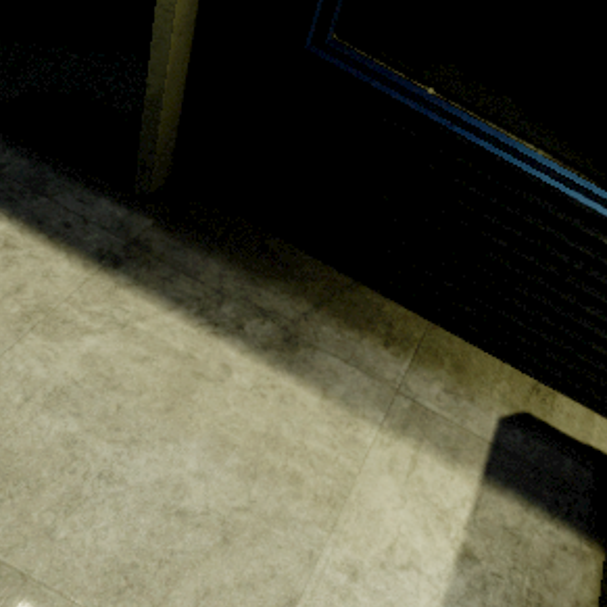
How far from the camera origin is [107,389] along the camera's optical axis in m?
2.52

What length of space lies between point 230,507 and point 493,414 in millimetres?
1216

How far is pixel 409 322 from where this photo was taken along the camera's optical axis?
3.10m

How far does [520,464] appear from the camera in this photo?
2.74m

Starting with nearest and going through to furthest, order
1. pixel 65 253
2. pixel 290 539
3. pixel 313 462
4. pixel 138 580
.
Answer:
pixel 138 580
pixel 290 539
pixel 313 462
pixel 65 253

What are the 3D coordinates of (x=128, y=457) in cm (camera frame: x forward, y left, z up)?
(238, 56, -52)

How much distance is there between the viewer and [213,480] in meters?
2.39

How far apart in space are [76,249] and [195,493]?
1155 mm

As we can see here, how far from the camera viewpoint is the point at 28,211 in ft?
9.69

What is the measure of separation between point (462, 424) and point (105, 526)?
1417mm

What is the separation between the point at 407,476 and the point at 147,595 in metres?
1.00

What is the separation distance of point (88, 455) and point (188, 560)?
48cm

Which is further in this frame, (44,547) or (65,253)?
(65,253)

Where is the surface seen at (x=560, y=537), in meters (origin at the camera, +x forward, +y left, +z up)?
(2.56, -1.03, -0.94)

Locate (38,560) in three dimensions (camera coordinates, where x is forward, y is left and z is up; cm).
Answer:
(212, 75, -75)

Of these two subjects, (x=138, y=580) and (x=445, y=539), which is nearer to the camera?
(x=138, y=580)

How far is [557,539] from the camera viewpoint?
2.55 metres

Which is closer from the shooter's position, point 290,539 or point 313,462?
point 290,539

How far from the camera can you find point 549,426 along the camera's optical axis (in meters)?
2.90

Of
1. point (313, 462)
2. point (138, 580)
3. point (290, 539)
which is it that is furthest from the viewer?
point (313, 462)

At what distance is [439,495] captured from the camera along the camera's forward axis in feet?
8.37

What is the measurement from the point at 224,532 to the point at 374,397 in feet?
2.70

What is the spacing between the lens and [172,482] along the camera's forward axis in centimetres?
235
